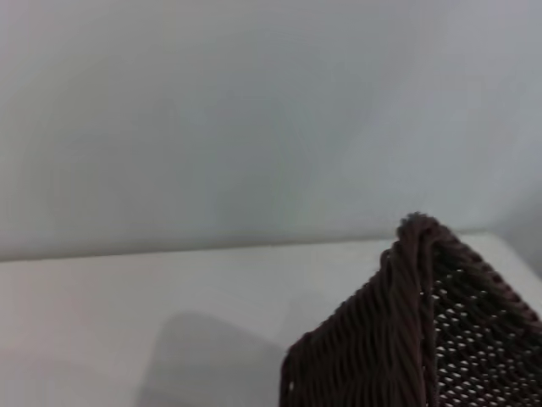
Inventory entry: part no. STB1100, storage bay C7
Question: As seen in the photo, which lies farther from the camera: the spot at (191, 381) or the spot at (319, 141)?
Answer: spot at (319, 141)

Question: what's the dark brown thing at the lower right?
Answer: It looks like a woven basket or similar container, only partly in view.

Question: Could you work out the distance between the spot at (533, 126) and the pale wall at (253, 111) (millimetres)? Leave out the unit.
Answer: 362

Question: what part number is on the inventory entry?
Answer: Part no. STB1100

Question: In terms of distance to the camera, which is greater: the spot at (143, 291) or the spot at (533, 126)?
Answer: spot at (533, 126)

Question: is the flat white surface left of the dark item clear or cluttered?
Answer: The visible part is clear, with only shadows on it.

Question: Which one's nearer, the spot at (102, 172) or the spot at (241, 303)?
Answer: spot at (102, 172)

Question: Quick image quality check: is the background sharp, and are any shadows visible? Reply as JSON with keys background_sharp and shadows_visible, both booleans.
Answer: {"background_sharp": false, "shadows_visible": true}

